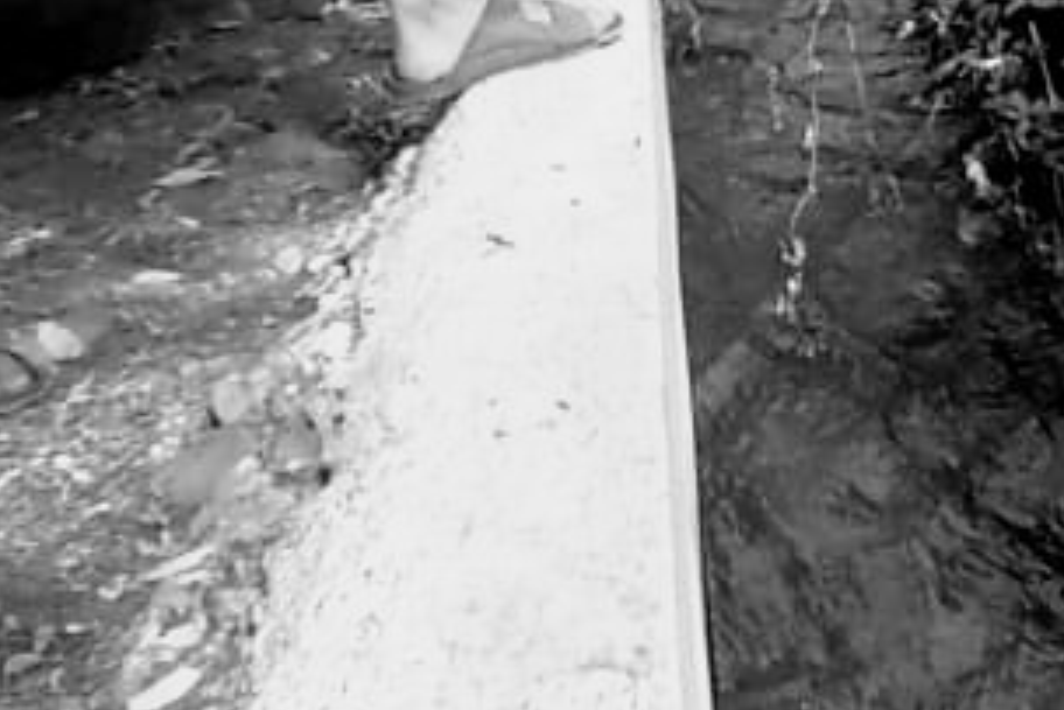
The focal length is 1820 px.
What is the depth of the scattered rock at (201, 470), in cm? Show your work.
Edge pixels: (243, 429), (167, 508)
Physical size: about 11.3 cm
Size in the image = sqrt((243 - 167)^2 + (508 - 429)^2) = 110 px
Distance from the camera = focal length * physical size / size in the image = 1820 * 11.3 / 110 = 187.0 cm
